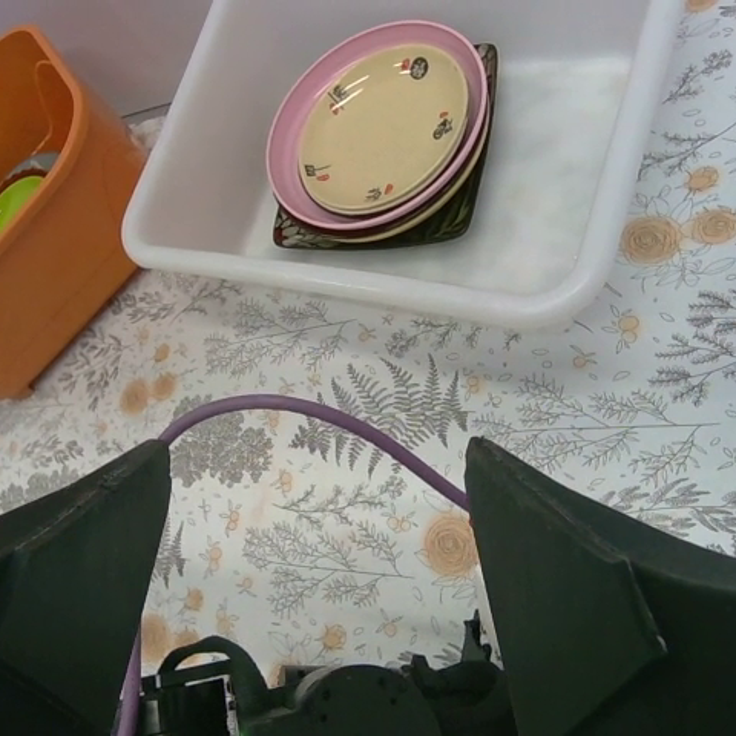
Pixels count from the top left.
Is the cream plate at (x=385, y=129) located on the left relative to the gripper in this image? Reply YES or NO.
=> NO
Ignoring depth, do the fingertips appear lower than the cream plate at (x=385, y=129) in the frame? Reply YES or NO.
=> YES
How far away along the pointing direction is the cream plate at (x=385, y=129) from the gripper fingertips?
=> 0.396 metres
